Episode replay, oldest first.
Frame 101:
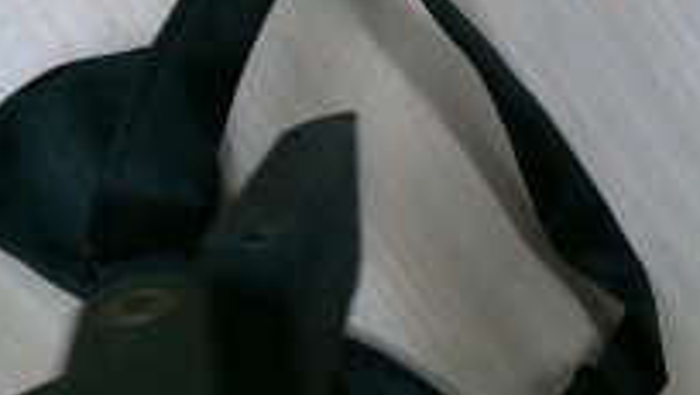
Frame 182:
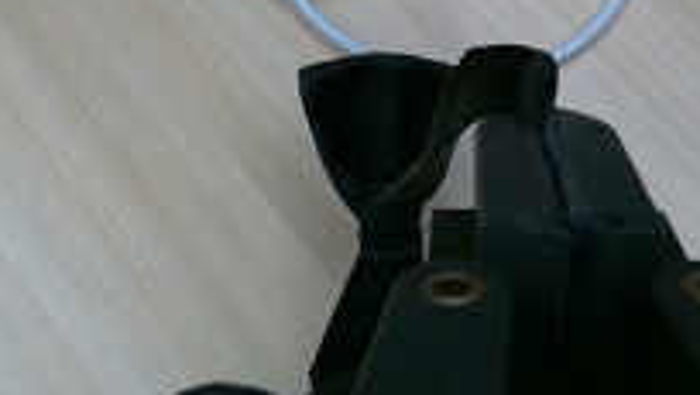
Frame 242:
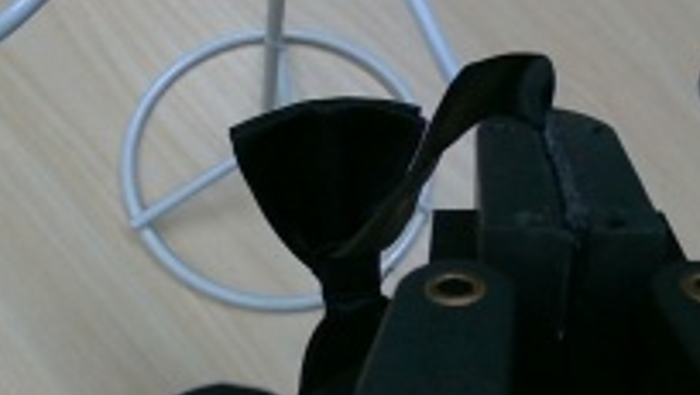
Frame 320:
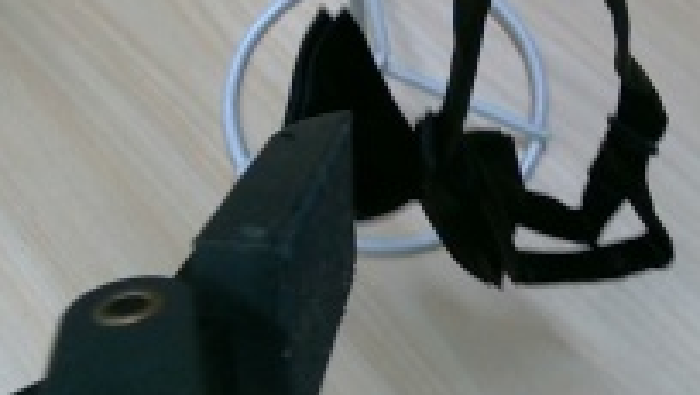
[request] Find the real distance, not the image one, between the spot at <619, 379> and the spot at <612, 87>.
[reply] That's roughly 12.6 centimetres.
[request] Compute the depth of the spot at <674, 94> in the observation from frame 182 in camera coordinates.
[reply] Depth: 24.0 centimetres.
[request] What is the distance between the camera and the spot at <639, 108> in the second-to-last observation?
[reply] Around 39.1 centimetres.
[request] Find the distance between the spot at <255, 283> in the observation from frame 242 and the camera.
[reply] Estimated at 32.9 centimetres.
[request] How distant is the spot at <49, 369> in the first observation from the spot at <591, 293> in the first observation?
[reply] approx 10.4 centimetres
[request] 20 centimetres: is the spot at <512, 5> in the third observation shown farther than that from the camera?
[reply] yes
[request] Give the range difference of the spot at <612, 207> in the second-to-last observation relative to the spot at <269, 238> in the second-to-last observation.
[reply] Just about -25.6 centimetres.
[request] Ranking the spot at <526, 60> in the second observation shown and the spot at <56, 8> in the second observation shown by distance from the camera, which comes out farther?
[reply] I think the spot at <56, 8> in the second observation shown.
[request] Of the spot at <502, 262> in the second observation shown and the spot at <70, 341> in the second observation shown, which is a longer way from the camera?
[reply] Probably the spot at <70, 341> in the second observation shown.
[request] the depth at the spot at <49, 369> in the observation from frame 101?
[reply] Somewhere near 15.4 centimetres.
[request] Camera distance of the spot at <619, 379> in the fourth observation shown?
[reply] Roughly 27.4 centimetres.
